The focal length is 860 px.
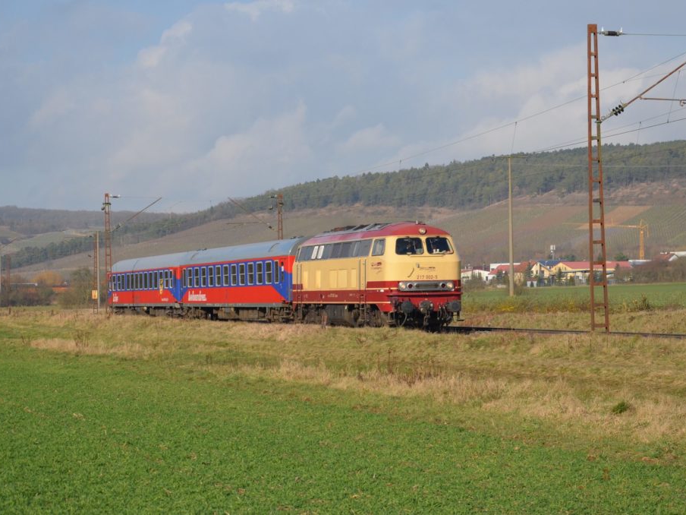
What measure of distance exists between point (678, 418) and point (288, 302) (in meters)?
26.7

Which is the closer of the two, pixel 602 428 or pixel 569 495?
pixel 569 495

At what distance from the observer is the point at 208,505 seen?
33.7ft

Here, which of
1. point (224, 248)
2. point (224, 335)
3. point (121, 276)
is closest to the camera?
point (224, 335)

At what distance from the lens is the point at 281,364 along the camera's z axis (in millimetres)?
26274

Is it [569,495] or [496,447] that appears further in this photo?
[496,447]

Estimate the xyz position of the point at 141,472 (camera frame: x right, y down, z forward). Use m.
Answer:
(-2.84, 3.03, 12.10)

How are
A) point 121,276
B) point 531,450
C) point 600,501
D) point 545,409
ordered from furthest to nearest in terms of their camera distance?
point 121,276
point 545,409
point 531,450
point 600,501

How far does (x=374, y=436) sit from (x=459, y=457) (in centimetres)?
237

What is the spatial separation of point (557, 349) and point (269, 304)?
63.3 feet

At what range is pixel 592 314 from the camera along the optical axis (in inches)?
1152

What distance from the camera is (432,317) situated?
34206 millimetres

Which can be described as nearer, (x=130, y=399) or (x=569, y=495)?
(x=569, y=495)

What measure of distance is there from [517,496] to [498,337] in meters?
18.7

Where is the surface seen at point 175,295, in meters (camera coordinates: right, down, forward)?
(-10.90, 2.50, 56.08)

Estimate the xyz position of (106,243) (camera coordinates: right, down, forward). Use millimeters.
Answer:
(-17374, -1030, 63182)

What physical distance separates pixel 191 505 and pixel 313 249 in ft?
94.2

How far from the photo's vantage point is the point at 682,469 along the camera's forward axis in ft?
41.0

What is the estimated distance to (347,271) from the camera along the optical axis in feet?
117

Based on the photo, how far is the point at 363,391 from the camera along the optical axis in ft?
69.7

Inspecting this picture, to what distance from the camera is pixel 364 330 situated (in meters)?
32.9

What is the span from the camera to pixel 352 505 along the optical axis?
10.3m

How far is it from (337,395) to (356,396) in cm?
53
